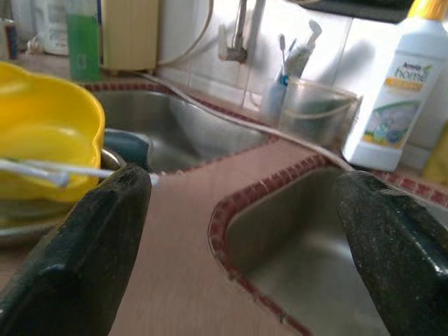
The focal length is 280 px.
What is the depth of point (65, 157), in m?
0.23
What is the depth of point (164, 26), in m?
0.77
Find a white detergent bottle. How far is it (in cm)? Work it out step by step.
Pixel: (403, 83)
Endpoints: (376, 70), (428, 95)
Size in pixels = sqrt((428 - 376)**2 + (95 - 70)**2) = 58 px
Actual size ~ 7.4 cm
Depth = focal length * actual size / size in pixels = 280 * 7.4 / 58 = 35.7 cm
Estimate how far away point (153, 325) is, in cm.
15.5
